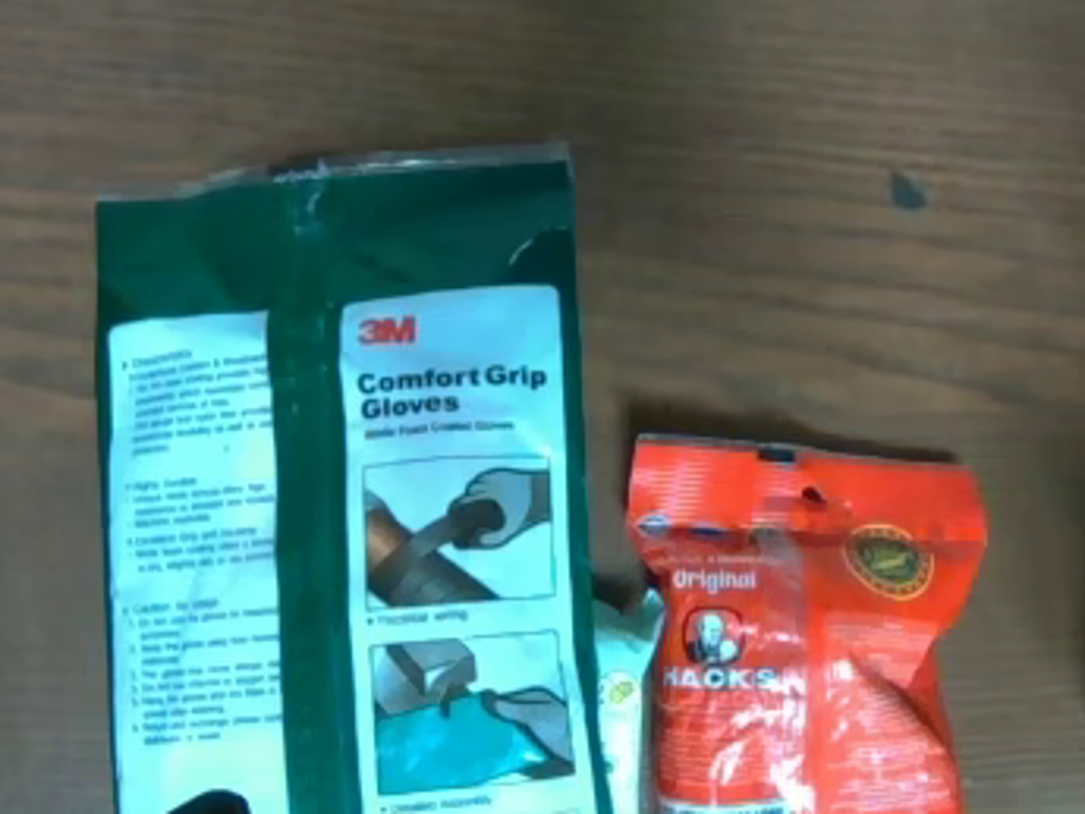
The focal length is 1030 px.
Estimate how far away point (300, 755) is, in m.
0.266
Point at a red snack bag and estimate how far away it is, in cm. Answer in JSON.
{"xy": [812, 548], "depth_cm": 30.3}
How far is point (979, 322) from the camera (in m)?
0.353
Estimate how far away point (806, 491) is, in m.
0.312
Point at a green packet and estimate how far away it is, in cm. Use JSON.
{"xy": [338, 300], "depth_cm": 28.2}
